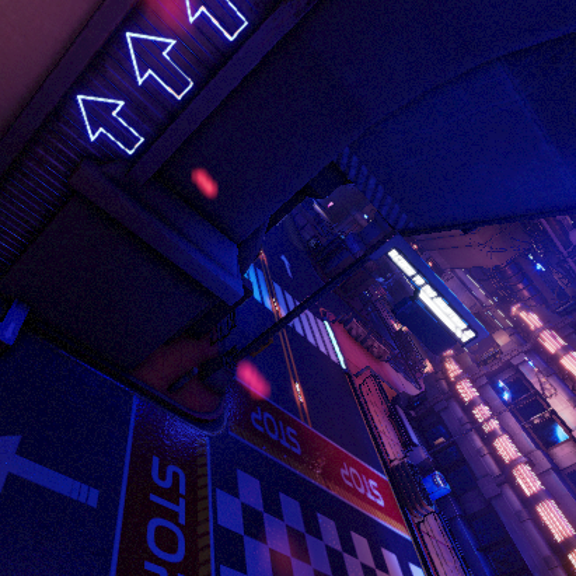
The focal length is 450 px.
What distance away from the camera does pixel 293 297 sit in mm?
28297

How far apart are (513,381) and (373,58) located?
2229 centimetres

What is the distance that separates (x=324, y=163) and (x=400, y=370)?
1246 inches

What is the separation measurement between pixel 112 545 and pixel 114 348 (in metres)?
4.29

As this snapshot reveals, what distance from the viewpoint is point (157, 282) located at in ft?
32.5

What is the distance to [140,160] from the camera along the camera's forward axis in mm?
8402

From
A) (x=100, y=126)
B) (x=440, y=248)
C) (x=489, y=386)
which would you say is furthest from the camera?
(x=440, y=248)

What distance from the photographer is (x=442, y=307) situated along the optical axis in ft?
46.8

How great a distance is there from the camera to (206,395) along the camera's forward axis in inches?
537

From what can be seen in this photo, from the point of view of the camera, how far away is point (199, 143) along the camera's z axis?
28.7ft

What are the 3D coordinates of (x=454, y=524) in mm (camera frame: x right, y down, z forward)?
(7615, 11080, 23040)

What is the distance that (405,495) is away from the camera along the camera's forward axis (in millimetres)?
20853

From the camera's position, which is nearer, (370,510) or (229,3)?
(229,3)

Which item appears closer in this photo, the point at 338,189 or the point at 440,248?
the point at 440,248

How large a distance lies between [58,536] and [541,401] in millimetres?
23314

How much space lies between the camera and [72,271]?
9331mm

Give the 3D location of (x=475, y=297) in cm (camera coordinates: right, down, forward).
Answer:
(2051, 90, 5386)

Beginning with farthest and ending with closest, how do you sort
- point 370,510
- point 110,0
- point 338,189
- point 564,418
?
point 338,189 → point 564,418 → point 370,510 → point 110,0

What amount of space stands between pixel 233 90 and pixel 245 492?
10363mm

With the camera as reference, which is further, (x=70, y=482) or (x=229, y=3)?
(x=70, y=482)

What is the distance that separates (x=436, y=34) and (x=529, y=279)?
4172cm

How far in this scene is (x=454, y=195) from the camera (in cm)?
1231

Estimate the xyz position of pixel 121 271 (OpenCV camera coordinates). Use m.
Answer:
(-3.75, -0.39, 9.57)
